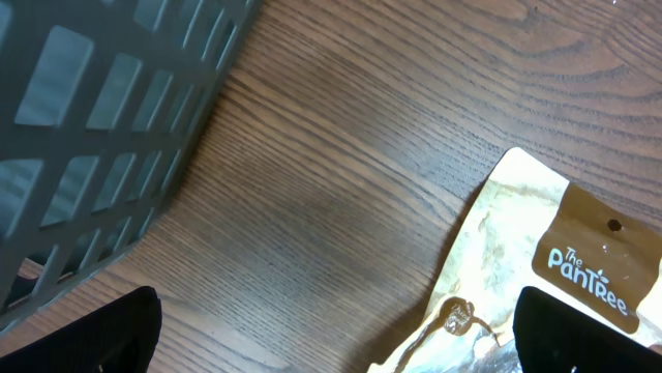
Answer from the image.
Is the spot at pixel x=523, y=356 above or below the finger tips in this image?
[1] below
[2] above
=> [1] below
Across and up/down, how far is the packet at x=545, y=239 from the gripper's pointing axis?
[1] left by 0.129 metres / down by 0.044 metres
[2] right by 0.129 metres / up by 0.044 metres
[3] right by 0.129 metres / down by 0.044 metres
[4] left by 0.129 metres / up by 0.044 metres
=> [3] right by 0.129 metres / down by 0.044 metres
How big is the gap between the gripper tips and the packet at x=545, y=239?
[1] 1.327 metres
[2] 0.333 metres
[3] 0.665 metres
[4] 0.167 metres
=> [4] 0.167 metres
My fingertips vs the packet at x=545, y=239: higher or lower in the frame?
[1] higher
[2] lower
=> [2] lower
